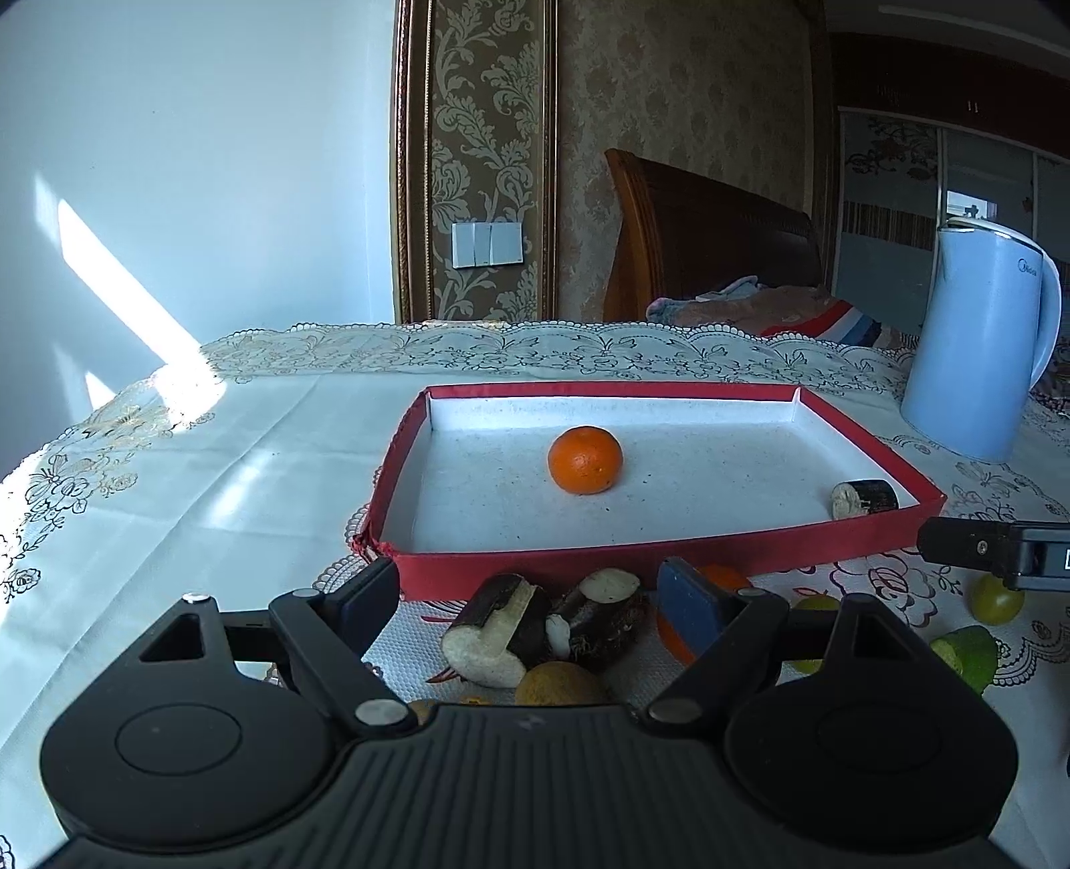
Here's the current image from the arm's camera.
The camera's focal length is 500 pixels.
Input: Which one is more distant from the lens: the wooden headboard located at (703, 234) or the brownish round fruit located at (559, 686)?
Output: The wooden headboard.
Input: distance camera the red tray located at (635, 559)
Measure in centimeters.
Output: 20.2 cm.
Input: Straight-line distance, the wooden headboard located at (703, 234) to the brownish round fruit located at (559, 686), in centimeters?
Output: 153.8 cm.
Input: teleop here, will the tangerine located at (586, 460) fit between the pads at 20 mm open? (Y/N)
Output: N.
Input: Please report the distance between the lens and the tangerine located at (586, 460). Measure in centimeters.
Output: 28.1 cm.
